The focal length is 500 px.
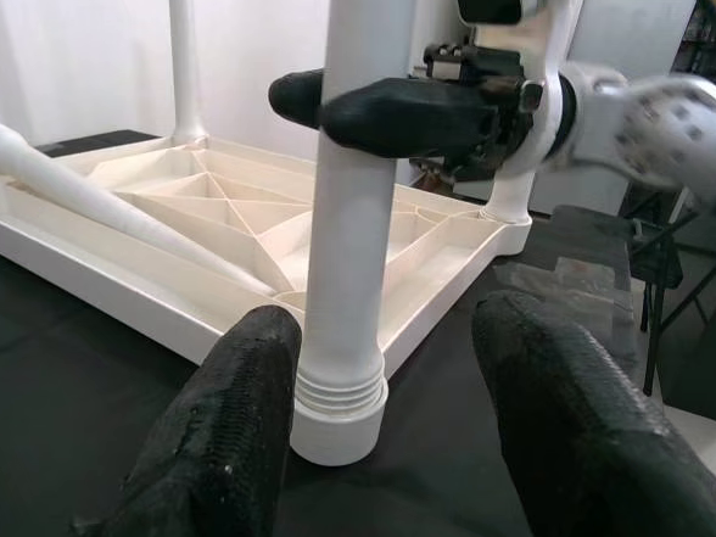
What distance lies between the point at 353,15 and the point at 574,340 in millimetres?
163

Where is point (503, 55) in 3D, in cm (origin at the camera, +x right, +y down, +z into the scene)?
(7.2, -10.6, 24.9)

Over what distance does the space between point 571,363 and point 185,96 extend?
719 millimetres

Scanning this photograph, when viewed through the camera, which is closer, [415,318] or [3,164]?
[415,318]

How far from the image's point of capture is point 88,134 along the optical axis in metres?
0.819

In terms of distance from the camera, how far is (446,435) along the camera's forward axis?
1.009ft

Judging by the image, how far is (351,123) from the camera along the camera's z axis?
19.6 centimetres

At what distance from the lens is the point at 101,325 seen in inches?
14.58

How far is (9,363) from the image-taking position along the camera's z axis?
12.79 inches

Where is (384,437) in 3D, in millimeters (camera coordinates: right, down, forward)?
(16, 102, 303)

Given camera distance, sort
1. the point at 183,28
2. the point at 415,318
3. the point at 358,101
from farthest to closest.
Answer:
the point at 183,28
the point at 415,318
the point at 358,101

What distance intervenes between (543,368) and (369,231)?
0.528 feet

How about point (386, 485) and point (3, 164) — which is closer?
point (386, 485)

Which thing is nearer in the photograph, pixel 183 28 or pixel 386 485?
pixel 386 485

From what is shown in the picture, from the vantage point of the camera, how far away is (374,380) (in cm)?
26.9

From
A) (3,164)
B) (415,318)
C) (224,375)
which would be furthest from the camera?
(3,164)

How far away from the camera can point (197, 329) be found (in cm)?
32.6

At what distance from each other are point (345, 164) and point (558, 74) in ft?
0.447

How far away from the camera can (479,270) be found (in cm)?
48.7

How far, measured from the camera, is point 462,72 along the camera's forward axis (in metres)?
0.246

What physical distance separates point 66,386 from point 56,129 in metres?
0.613

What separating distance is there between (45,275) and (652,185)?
17.72 inches

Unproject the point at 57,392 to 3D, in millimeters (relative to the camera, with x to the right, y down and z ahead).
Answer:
(-186, 77, 306)
